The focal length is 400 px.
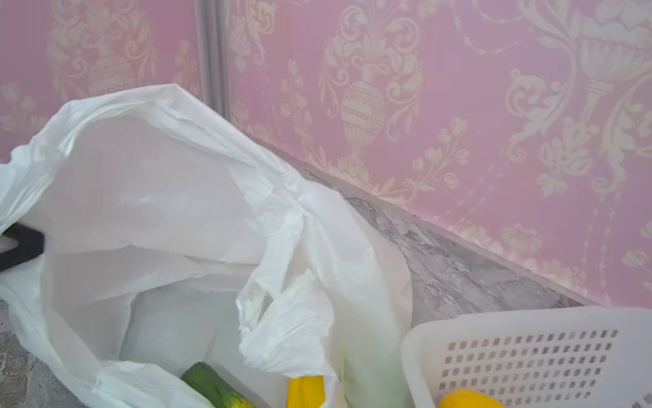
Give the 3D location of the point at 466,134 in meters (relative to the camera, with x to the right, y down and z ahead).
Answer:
(0.188, -0.084, 0.573)

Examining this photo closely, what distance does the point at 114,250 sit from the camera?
1.201 ft

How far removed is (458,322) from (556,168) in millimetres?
282

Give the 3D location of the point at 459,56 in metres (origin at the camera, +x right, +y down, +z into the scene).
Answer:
(0.165, -0.170, 0.542)

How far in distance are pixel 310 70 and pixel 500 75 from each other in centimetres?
29.5

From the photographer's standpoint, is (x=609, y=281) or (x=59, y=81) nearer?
(x=609, y=281)

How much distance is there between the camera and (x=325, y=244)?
0.33 metres

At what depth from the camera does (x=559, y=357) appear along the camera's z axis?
0.37 m

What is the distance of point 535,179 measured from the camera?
0.54 meters

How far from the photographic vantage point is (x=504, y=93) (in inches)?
20.76

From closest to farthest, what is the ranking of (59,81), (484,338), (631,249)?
(484,338) < (631,249) < (59,81)

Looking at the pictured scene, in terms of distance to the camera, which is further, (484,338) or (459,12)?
(459,12)

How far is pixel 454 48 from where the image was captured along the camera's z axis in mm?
543

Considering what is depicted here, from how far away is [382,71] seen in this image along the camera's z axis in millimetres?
611

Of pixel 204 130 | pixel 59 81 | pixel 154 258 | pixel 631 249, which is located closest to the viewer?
pixel 204 130

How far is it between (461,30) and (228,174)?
353 millimetres

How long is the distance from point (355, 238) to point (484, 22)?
33.0 cm

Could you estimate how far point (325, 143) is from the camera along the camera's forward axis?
72.5 centimetres

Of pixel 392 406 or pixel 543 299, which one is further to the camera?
pixel 543 299

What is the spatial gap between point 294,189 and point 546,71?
1.134 ft

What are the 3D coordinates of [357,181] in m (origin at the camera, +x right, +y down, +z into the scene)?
(0.053, -0.033, 0.710)

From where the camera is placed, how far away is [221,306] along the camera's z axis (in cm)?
45.7

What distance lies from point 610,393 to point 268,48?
2.142ft
